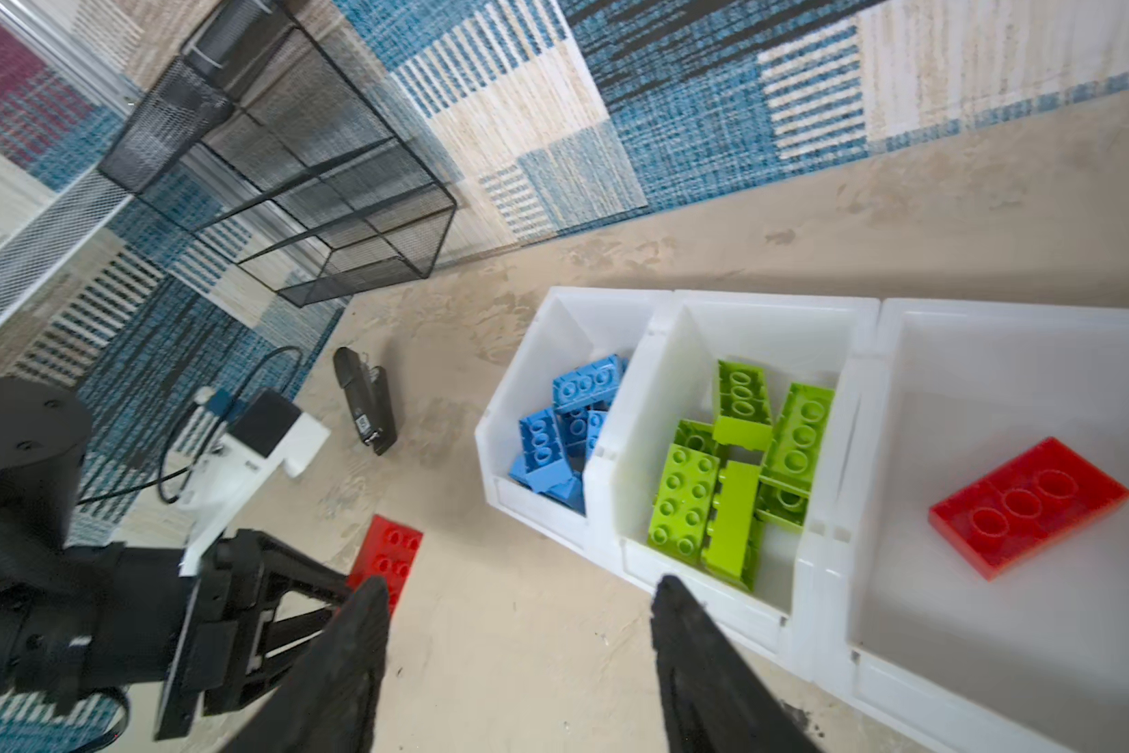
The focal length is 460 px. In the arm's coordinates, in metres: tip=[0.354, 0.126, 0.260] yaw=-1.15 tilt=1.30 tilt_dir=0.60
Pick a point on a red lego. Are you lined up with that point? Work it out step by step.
Red lego: pixel (1046, 492)
Spot straight below the gripper: (773, 734)
Gap right in the picture ≈ 0.155 m
Gap up in the picture ≈ 0.073 m
Picture right, in the arm's axes = (cos(yaw), sin(yaw)) = (cos(-1.15), sin(-1.15)) = (0.408, -0.913)
Picture up, in the arm's axes = (-sin(yaw), cos(yaw)) = (0.913, 0.408)
Move = gap right × picture right + gap up × picture up = 0.155 × (0.408, -0.913) + 0.073 × (0.913, 0.408) = (0.130, -0.112) m
Goal = tip + move = (0.354, 0.126) + (0.130, -0.112) = (0.484, 0.014) m
Distance to move = √(0.130² + (-0.112)²) = 0.172 m
Lined up (within 0.02 m)? 0.172 ≥ 0.02, so no
